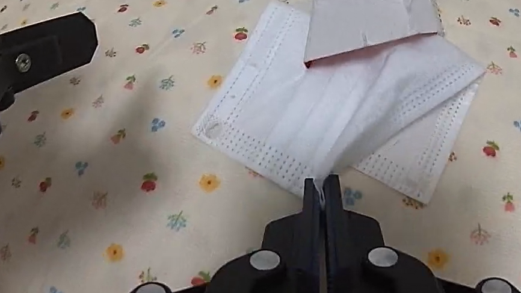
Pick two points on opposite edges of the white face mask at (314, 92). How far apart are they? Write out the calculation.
True span ≈ 10.0 cm
Opposite edges: (238, 60), (449, 149)
Span in pixels = √((449 - 238)² + (149 - 60)²) = 229 px
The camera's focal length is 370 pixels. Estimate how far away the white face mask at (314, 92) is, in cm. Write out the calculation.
Distance from the camera = focal length × true span / span in pixels = 370 × 10.0 / 229 = 16.2 cm
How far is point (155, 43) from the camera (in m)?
0.184
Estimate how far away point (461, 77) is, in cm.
15.1
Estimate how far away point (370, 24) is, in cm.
13.7
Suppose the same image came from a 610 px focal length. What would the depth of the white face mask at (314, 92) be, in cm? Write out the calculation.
Distance from the camera = focal length × true span / span in pixels = 610 × 10.0 / 229 = 26.6 cm
